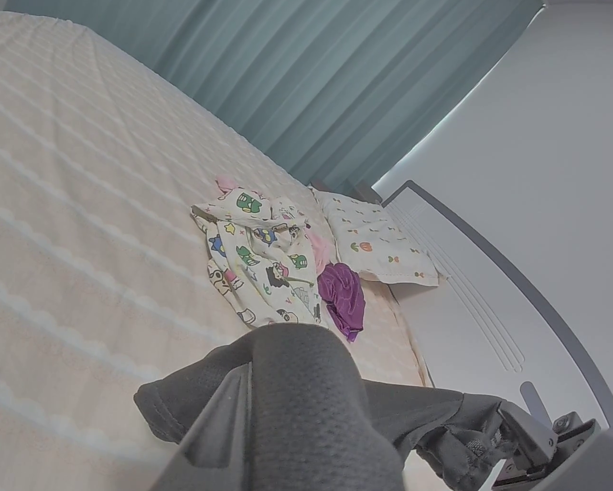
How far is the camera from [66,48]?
0.435m

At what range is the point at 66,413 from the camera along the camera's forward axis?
113 millimetres

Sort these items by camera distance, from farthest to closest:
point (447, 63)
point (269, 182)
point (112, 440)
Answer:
1. point (447, 63)
2. point (269, 182)
3. point (112, 440)

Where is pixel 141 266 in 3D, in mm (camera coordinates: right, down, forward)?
(-206, 28, 268)

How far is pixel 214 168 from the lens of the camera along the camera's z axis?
639mm

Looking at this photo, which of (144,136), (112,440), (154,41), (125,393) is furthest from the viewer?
(154,41)

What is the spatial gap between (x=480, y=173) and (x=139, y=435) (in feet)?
4.716

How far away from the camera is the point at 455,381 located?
2.218 feet

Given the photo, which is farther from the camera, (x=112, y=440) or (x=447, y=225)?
(x=447, y=225)

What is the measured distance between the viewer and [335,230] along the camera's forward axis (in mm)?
1017

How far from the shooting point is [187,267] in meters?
0.329

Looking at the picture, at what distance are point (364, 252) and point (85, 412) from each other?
0.859 meters

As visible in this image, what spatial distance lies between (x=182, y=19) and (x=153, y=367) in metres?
1.753

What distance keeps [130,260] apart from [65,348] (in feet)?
0.454

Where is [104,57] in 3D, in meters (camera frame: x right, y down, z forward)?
(-0.747, -0.751, 0.609)

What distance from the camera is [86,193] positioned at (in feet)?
0.843

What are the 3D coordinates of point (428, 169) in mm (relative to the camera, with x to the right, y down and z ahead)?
(729, -439, 1394)

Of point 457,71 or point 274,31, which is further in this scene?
point 457,71

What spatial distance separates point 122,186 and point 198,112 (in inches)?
31.61

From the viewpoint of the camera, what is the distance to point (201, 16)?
1.045 metres

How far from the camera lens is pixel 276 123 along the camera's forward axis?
1492mm

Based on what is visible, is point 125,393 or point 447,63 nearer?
point 125,393

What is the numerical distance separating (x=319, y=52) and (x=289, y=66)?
20.5 cm
